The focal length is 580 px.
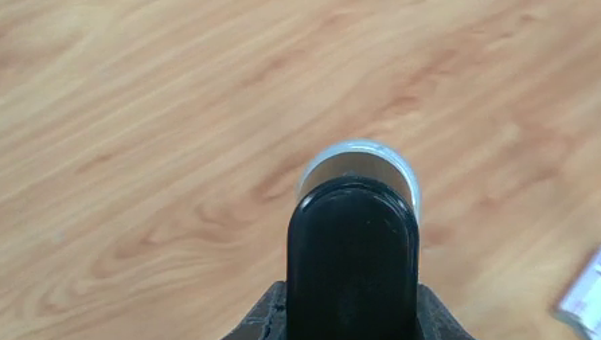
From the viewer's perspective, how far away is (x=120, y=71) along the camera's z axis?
17.63 inches

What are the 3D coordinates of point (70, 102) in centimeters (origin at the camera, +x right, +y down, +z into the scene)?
(-16.1, -4.6, 43.4)

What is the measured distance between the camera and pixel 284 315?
0.12 m

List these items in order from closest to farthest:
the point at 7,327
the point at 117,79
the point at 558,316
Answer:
1. the point at 7,327
2. the point at 558,316
3. the point at 117,79

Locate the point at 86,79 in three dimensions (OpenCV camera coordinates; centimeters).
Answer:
(-15.2, -6.4, 44.3)

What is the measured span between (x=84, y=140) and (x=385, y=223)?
35.2 cm

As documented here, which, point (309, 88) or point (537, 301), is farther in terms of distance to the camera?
point (309, 88)

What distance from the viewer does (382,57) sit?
475 millimetres

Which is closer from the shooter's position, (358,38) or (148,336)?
(148,336)

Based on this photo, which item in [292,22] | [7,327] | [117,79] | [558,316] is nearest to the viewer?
[7,327]

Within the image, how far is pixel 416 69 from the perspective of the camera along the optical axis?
474 mm

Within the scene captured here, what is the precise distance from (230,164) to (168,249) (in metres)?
0.07

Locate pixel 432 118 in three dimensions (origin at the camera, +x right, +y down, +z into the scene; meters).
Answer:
(0.105, -0.040, 0.457)

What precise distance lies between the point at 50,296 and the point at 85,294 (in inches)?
0.82

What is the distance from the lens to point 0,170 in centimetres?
41.0

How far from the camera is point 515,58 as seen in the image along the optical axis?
0.49m

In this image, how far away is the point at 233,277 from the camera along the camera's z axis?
393mm

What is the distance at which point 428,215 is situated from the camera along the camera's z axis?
0.42 metres

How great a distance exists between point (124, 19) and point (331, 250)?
15.68 inches

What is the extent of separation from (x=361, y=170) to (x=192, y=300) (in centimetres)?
28.8

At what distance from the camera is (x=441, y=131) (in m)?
0.45

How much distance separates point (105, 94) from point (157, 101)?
0.121 feet

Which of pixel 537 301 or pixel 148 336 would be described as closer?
pixel 148 336
